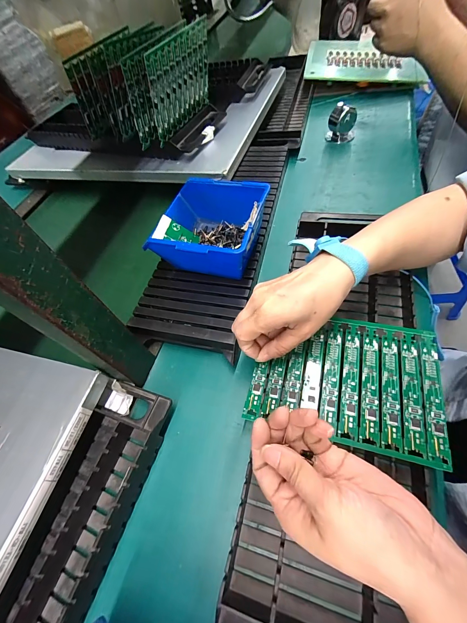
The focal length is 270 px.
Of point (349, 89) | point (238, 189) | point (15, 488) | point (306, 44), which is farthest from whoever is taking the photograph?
point (306, 44)

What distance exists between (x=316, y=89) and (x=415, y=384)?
27.78 inches

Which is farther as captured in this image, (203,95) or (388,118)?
(388,118)

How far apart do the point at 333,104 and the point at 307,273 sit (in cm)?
60.9

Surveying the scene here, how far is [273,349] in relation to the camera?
0.820 feet

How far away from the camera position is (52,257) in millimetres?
184

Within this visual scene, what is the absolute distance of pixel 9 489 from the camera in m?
0.23

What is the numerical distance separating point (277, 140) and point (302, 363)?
0.46 meters

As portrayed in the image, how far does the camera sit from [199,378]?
12.29 inches

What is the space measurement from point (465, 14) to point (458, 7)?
0.04 meters

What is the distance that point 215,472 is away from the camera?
0.26 m

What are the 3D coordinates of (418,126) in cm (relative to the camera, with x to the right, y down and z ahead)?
(43.6, -43.6, 63.4)

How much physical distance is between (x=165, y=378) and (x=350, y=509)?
0.742 ft

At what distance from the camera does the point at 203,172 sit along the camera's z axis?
0.43 m

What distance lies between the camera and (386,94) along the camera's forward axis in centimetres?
59.5

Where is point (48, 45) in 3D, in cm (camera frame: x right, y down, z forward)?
(-59.1, -84.9, 86.1)

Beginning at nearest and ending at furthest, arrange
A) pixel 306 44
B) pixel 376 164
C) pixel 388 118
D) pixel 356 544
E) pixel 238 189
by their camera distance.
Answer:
1. pixel 356 544
2. pixel 238 189
3. pixel 376 164
4. pixel 388 118
5. pixel 306 44

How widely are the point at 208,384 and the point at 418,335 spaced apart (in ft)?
0.73

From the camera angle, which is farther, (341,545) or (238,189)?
(238,189)

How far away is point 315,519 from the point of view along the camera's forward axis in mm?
159

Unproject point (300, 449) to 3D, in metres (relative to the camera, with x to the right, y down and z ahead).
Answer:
(0.050, 0.101, 0.199)

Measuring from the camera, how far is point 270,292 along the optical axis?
0.23 metres

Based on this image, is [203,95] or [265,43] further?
[265,43]
